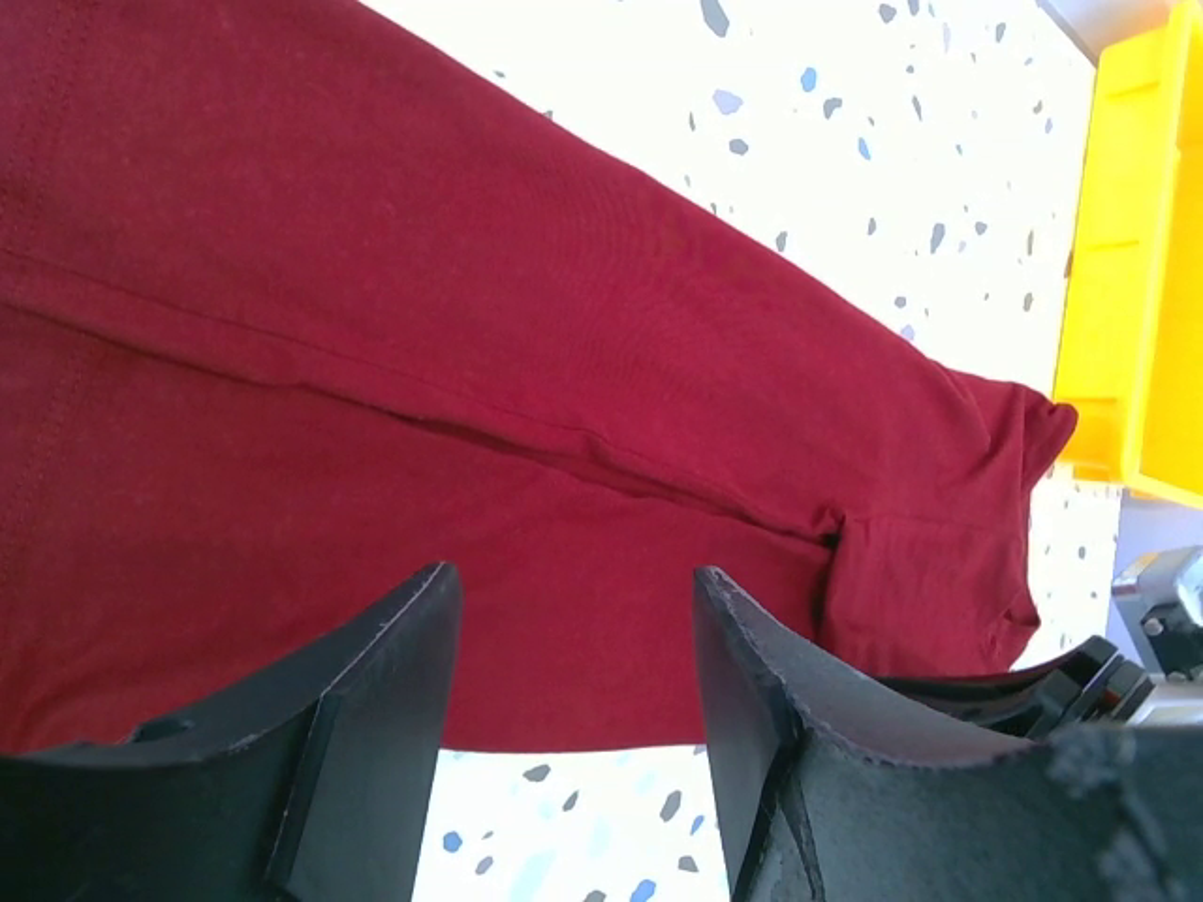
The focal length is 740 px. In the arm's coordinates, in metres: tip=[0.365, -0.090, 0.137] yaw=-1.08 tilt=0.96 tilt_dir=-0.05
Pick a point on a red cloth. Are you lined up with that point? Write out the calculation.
Red cloth: pixel (344, 327)
Going straight down, the gripper lands at: (368, 510)
Gap right in the picture ≈ -0.006 m
Gap up in the picture ≈ 0.060 m
Picture right, in the arm's axes = (cos(yaw), sin(yaw)) = (cos(-1.08), sin(-1.08)) = (0.471, -0.882)
Picture up, in the arm's axes = (-sin(yaw), cos(yaw)) = (0.882, 0.471)
Move = gap right × picture right + gap up × picture up = -0.006 × (0.471, -0.882) + 0.060 × (0.882, 0.471) = (0.050, 0.034) m
Goal = tip + move = (0.365, -0.090) + (0.050, 0.034) = (0.415, -0.056) m
Length of the move = √(0.050² + 0.034²) = 0.060 m
Lined up (within 0.02 m)? 0.060 ≥ 0.02, so no
